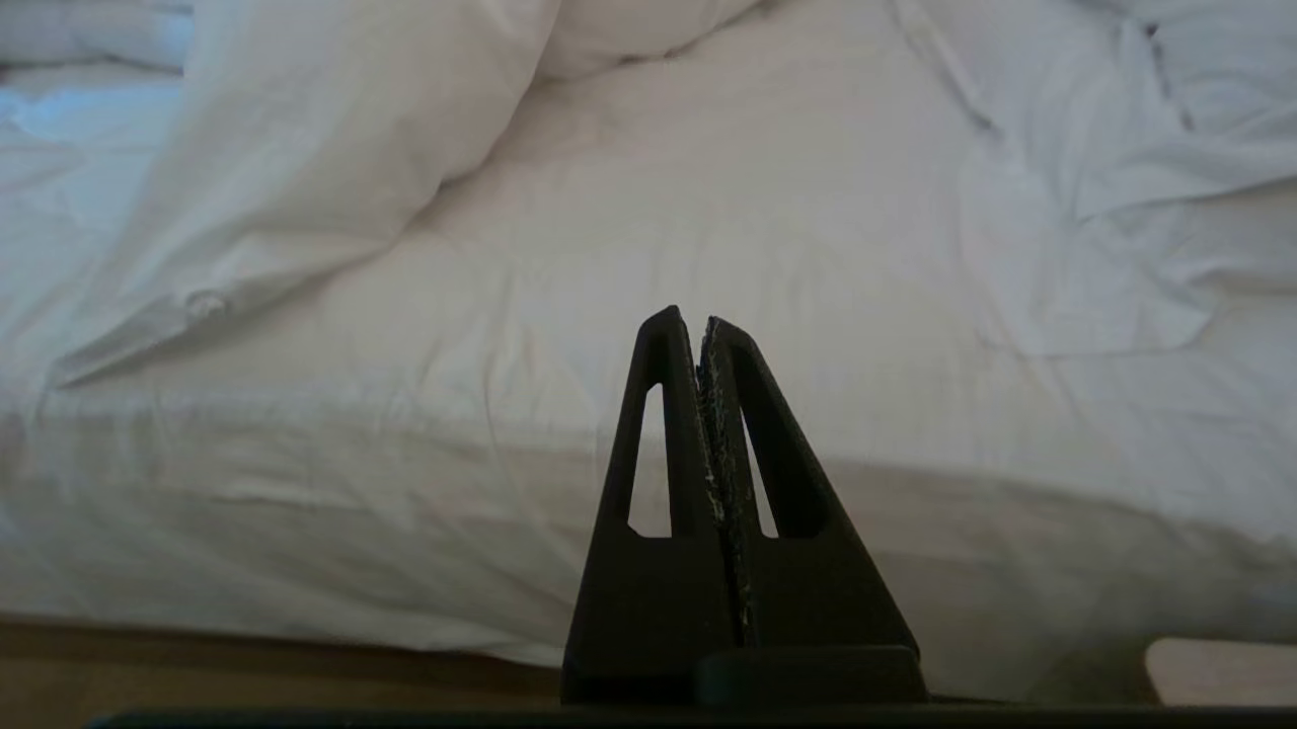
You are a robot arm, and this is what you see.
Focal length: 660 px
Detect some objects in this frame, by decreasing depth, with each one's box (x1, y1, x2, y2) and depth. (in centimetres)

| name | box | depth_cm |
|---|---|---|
| white pillow | [51, 0, 558, 384] | 40.7 |
| white bed | [0, 0, 1297, 700] | 38.1 |

